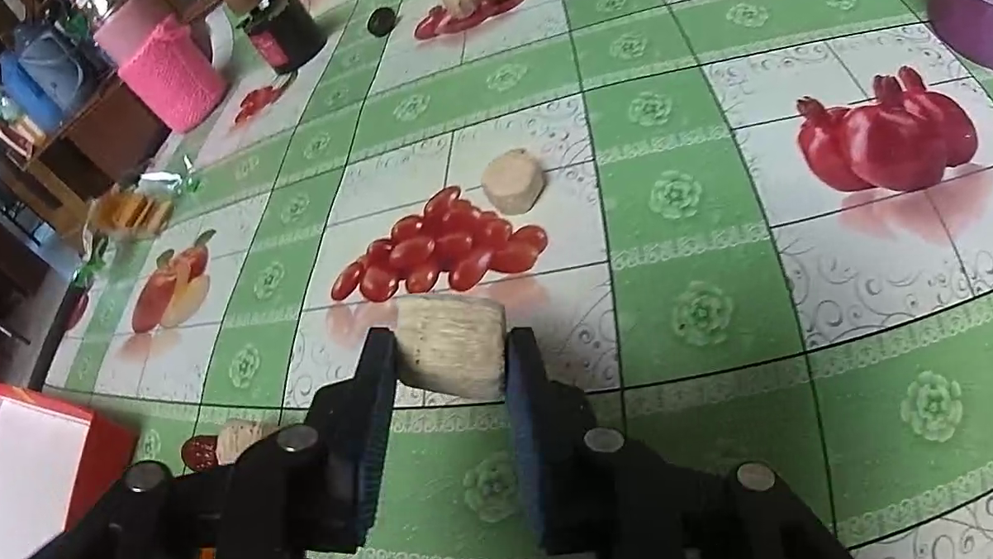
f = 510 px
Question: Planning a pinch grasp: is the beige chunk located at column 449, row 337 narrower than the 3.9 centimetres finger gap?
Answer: Yes

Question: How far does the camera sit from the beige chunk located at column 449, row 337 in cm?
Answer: 11.5

